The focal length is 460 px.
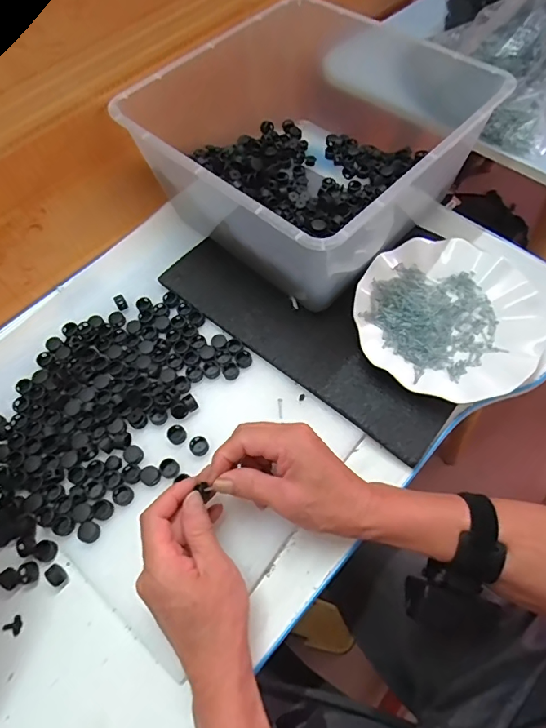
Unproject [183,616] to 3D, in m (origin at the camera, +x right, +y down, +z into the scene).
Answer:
(-0.061, 0.173, 0.325)

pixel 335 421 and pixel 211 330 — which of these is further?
pixel 211 330

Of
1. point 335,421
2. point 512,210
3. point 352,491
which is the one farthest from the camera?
point 512,210

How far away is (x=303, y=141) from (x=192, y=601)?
55.8cm

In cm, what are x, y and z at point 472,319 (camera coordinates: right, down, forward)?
(20.8, -4.7, 47.3)

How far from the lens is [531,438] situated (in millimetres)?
1175

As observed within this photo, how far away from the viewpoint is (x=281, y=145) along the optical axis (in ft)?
1.97

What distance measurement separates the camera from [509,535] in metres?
0.35

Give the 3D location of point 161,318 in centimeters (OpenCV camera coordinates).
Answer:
(-12.2, -5.0, 50.5)

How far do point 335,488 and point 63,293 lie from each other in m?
0.39

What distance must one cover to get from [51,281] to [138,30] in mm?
287

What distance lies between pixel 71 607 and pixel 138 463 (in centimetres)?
12.6

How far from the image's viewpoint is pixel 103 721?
364 millimetres

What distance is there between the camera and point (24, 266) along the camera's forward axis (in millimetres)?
513

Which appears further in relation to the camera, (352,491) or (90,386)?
(90,386)

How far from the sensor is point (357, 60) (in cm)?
58.2

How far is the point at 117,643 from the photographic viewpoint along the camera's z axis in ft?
1.26

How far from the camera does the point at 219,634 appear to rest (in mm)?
328

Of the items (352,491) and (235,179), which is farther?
(235,179)

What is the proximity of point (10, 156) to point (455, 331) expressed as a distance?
46.8cm

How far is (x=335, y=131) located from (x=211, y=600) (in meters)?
0.60

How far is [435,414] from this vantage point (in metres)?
0.43

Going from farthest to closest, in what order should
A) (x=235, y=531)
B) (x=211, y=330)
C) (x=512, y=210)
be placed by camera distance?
(x=512, y=210)
(x=211, y=330)
(x=235, y=531)
